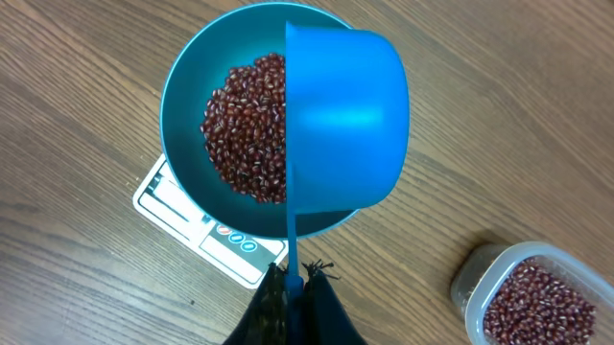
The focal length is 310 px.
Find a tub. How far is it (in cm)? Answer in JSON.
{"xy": [524, 293], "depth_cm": 32.0}
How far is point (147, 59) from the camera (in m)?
0.309
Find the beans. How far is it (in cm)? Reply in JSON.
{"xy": [244, 129], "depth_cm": 26.5}
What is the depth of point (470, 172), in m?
0.340
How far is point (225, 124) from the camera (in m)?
0.263
